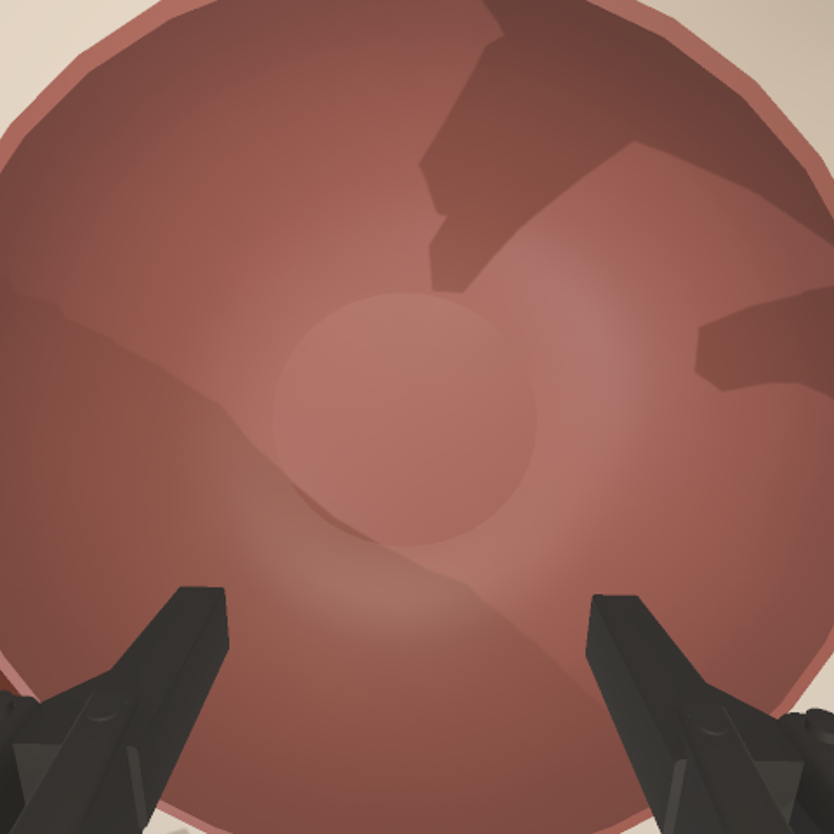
point <79, 324> offset left or right of the fingertips ... 8 cm left
Camera frame vertical offset sign from the gripper's centerline for the bowl at pixel <407, 395> ... up
point <374, 84> relative to gripper ... 1 cm left, then 10 cm up, then 5 cm forward
gripper tip distance to point <433, 591> ... 8 cm
